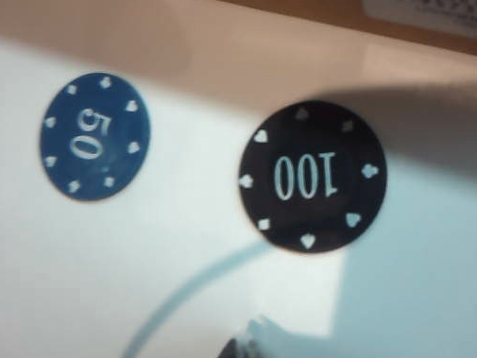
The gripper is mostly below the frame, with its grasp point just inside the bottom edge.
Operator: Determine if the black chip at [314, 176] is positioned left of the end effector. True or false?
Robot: false
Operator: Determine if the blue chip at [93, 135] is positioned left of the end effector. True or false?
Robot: true
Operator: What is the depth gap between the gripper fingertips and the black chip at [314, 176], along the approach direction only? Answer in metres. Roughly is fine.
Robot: 0.03 m
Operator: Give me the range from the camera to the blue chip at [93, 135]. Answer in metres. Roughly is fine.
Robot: 0.13 m
